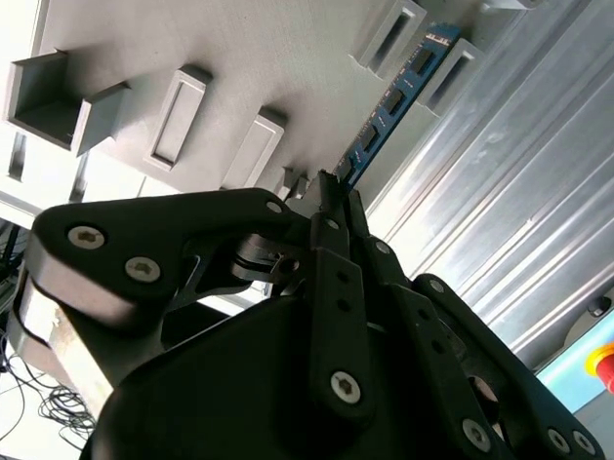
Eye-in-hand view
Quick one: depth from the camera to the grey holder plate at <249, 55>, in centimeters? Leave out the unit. 20.5
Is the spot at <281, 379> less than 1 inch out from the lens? no
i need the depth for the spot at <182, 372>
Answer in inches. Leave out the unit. 2.5
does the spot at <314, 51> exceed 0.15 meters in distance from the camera yes
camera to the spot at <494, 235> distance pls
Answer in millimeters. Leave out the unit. 269
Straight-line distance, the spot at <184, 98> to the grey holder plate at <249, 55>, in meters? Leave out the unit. 0.043
